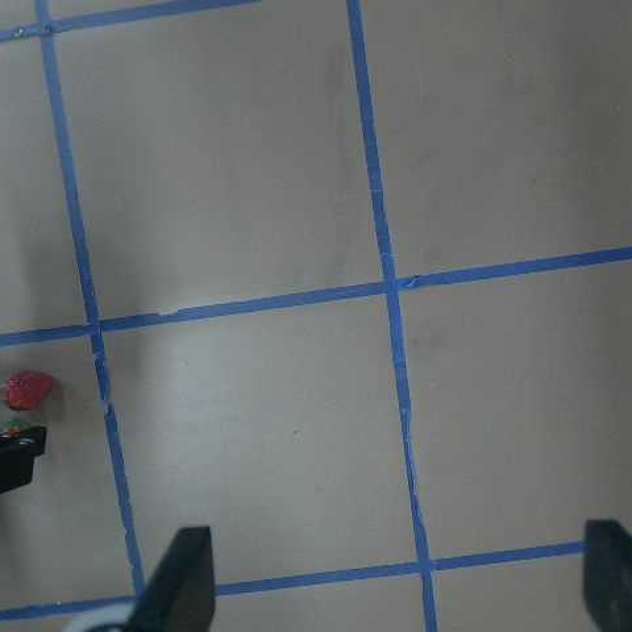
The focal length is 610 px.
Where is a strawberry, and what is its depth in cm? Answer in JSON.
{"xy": [25, 389], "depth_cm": 47.7}
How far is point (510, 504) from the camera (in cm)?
50.9
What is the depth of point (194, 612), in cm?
12.9
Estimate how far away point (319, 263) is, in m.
0.490
